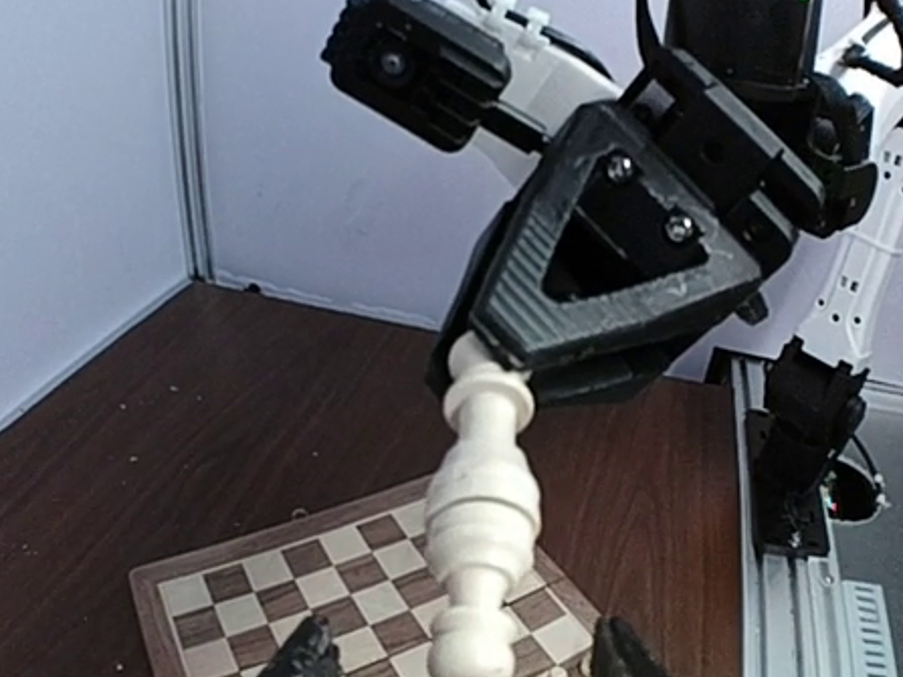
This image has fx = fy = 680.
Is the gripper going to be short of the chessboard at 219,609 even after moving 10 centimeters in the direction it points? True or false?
True
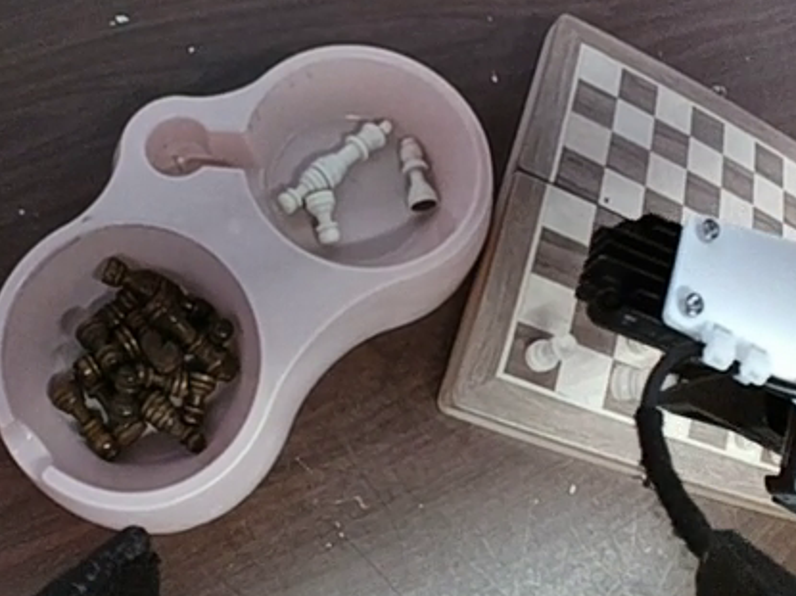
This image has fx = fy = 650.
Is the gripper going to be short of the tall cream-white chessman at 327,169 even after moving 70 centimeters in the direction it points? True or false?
False
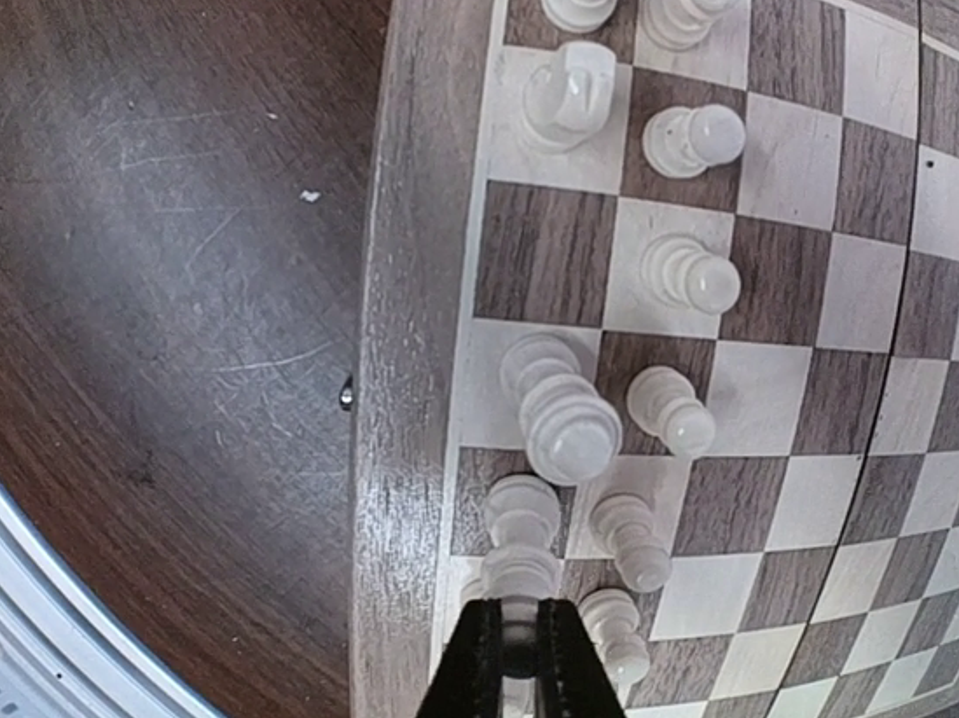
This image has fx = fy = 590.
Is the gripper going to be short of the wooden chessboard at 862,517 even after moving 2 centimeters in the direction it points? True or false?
True
